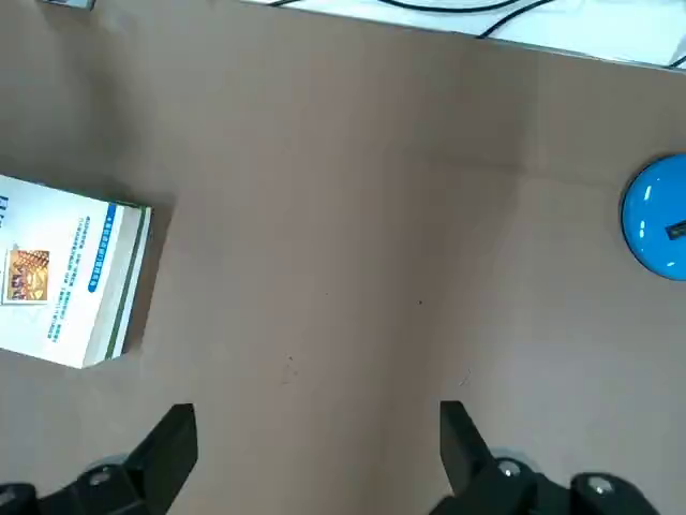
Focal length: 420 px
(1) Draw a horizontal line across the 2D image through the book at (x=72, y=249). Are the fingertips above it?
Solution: no
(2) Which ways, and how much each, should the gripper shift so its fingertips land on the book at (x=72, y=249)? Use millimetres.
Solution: left by 265, then up by 34, then forward by 262
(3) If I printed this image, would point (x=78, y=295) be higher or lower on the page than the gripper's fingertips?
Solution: higher
